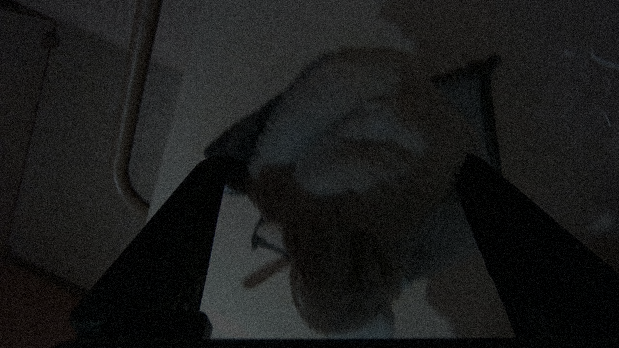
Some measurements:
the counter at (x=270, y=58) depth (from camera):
160 mm
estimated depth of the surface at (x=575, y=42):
138 mm
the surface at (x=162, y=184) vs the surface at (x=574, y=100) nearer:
the surface at (x=574, y=100)
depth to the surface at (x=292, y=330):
198 mm
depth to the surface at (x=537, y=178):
154 mm
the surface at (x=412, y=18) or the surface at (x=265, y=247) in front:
the surface at (x=412, y=18)
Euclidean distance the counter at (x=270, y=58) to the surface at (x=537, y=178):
146 mm
